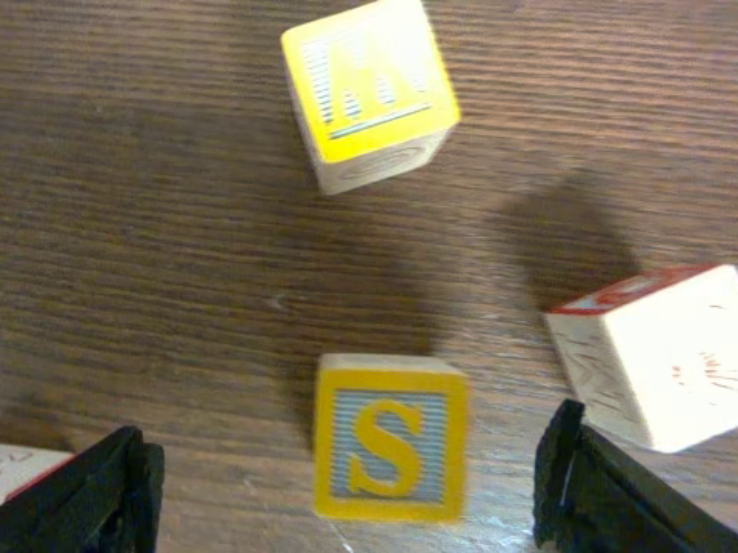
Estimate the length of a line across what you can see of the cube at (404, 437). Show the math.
Physical size ~ 2.9 cm
Edge pixels: (317, 435), (463, 440)
Size in the image = sqrt((463 - 317)**2 + (440 - 435)**2) = 146 px
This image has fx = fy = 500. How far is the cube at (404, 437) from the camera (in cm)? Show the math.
Distance = focal length * physical size / size in the image = 500 * 2.9 / 146 = 9.9 cm
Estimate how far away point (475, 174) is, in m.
0.133
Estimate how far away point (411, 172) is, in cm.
13.3
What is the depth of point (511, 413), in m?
0.129
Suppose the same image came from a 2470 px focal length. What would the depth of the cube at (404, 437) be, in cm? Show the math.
Distance = focal length * physical size / size in the image = 2470 * 2.9 / 146 = 49.1 cm
